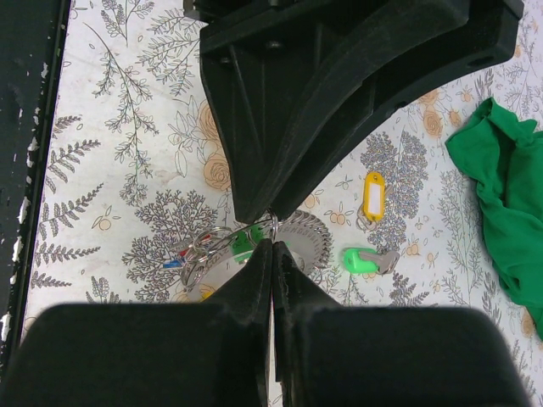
> Is the point at <288, 12> nearer than 5.4cm to the camera or not? Reply YES or NO.
NO
> Between the point at <440, 155> and the point at <69, 38>, which is at greater depth? Answer in a sentence.
Of the point at <440, 155> and the point at <69, 38>, the one farther from the camera is the point at <440, 155>.
> please estimate depth for the point at <36, 298>
No need to be exact. Answer in a sentence.
Seen from the camera, the point at <36, 298> lies at a depth of 20cm.
> Estimate the camera's range to the point at <422, 206>. No need to be exact. Answer in a sentence.
Along the camera's viewing axis, the point at <422, 206> is 35cm out.
> camera to the point at <258, 52> distance pls
No need to be exact. Tell me briefly.
The camera is separated from the point at <258, 52> by 13cm.
> Tell me the distance from the camera to the point at <259, 78>. No need to be exact. Answer in a sentence.
Judging by eye, the point at <259, 78> is 13cm from the camera.
> From the point at <422, 206>, how far is the point at <288, 12>? No need to be exact. Answer in a sentence.
The direct distance between the point at <422, 206> and the point at <288, 12> works out to 30cm.
